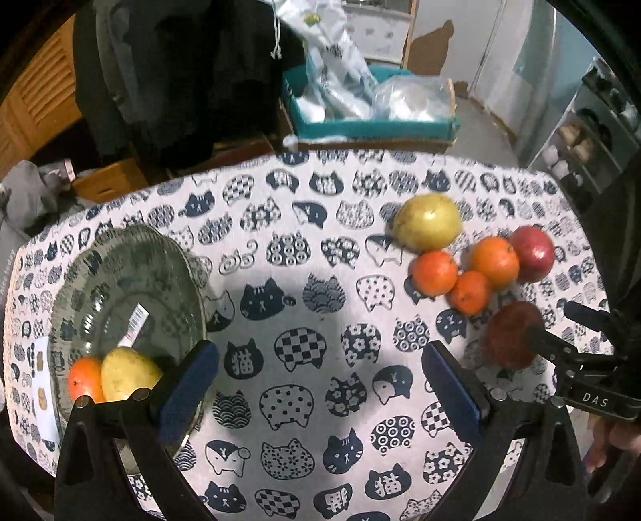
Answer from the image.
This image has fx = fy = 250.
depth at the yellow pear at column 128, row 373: 13.3 centimetres.
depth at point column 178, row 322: 20.5 centimetres.
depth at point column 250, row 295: 20.1 centimetres.
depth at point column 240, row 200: 24.4 centimetres.
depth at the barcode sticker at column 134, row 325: 20.4 centimetres.
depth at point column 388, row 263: 23.8 centimetres.
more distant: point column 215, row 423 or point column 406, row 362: Point column 406, row 362.
